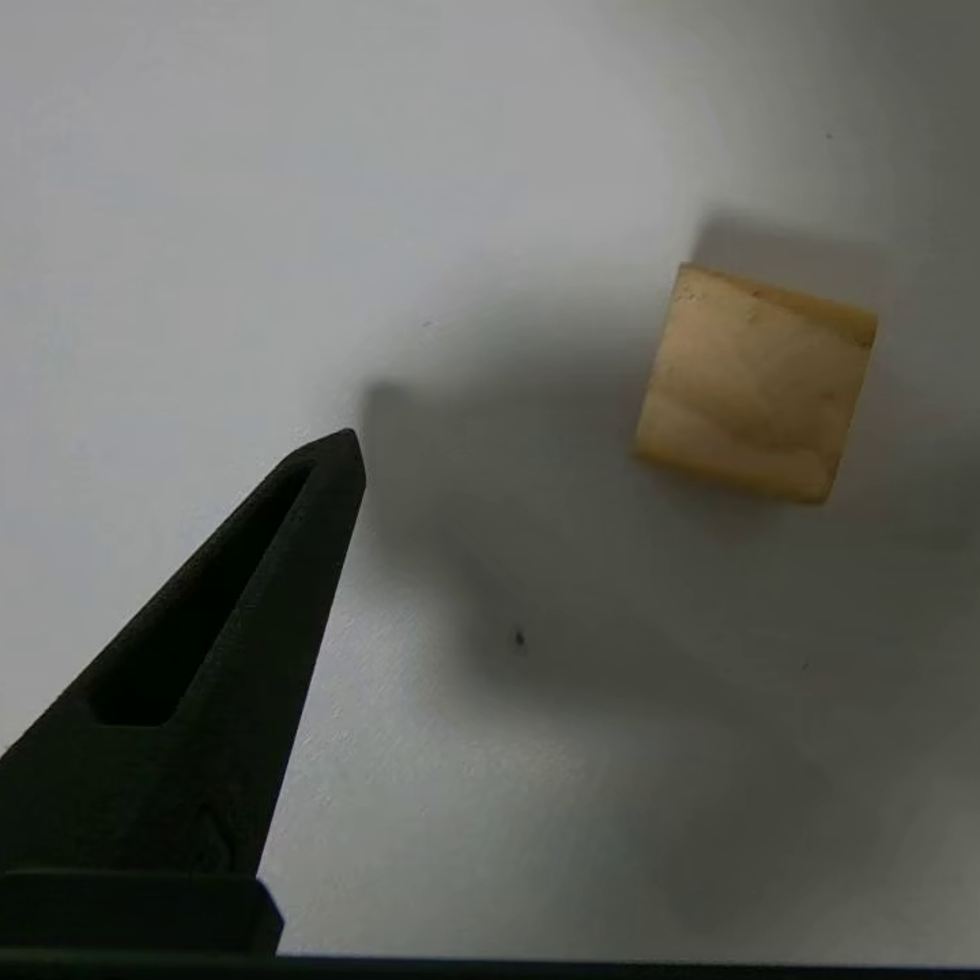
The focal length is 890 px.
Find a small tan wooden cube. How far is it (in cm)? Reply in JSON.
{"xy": [754, 380], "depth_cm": 10.9}
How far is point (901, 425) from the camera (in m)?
0.134
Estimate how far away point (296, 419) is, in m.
0.139
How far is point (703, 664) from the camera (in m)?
0.139
